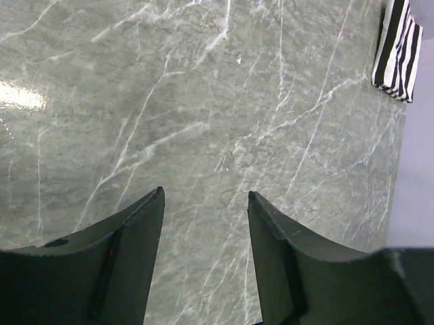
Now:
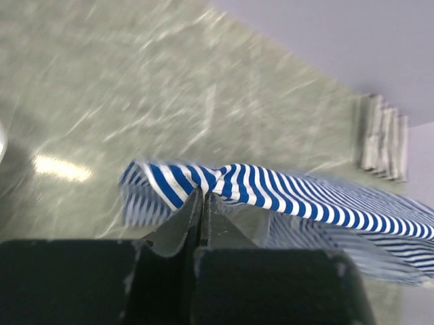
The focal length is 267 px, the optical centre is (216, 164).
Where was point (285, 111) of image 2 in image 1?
[312, 12]
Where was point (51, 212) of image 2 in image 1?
[33, 151]
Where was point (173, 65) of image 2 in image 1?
out of view
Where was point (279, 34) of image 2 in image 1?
out of view
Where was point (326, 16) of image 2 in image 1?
out of view
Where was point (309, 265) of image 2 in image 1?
on the gripper
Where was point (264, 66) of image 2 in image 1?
out of view
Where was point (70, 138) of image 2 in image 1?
[40, 35]
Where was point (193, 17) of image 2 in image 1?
out of view
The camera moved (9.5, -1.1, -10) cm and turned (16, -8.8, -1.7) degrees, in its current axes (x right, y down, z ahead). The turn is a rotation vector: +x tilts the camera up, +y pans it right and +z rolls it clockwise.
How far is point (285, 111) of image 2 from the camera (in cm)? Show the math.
In image 1: (312, 12)
Lens distortion: small
With the camera's turn undone = (312, 12) rotated by (-16, 8.8, 1.7) degrees = (351, 96)
Disparity in x = 351 - 285 = 66 px
Pixels from centre = 351 - 216 = 135 px
Depth = (focal length · move right - pixels from centre · move ahead) / disparity = (267 · 9.5 - 135 · (-10)) / 66 = (2536.5 - (-1350)) / 66 = 3886.5 / 66 = 58.9 cm
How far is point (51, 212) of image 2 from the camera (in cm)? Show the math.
In image 1: (33, 151)
Lens distortion: small
With the camera's turn undone = (33, 151) rotated by (-16, 8.8, 1.7) degrees = (84, 220)
Disparity in x = 84 - 51 = 33 px
Pixels from centre = 84 - 216 = -132 px
Depth = (focal length · move right - pixels from centre · move ahead) / disparity = (267 · 9.5 - (-132) · (-10)) / 33 = (2536.5 - 1320) / 33 = 1216.5 / 33 = 36.9 cm
